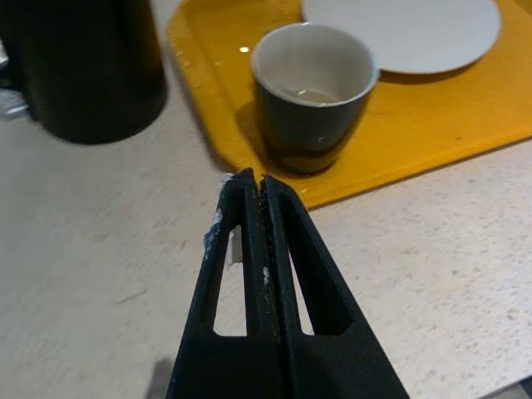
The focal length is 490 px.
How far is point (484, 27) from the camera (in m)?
0.505
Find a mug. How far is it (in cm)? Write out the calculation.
Pixel: (313, 63)
Edges: (273, 160), (332, 28)
Apparent span = √((332 − 273)² + (160 − 28)²) = 145 px
Actual span ≈ 11.5 cm
Distance = focal length × actual span / apparent span = 490 × 11.5 / 145 = 38.9 cm
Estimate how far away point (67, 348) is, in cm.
33.7
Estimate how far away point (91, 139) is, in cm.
43.4
